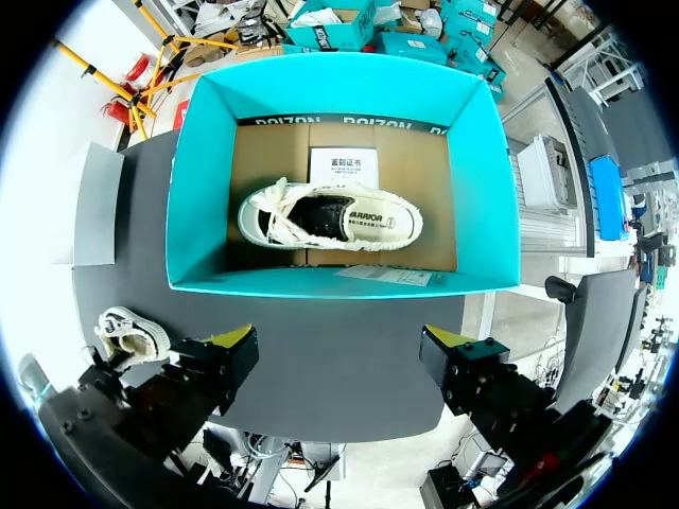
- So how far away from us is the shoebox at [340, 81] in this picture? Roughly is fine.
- About 10 inches.
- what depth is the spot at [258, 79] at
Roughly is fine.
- The spot at [258, 79] sits about 9 inches away.
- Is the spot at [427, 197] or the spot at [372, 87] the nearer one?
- The spot at [372, 87] is nearer the lens.
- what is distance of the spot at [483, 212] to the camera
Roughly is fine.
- Estimated at 11 inches.
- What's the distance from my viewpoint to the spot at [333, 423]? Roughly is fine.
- The spot at [333, 423] sits about 14 inches away.
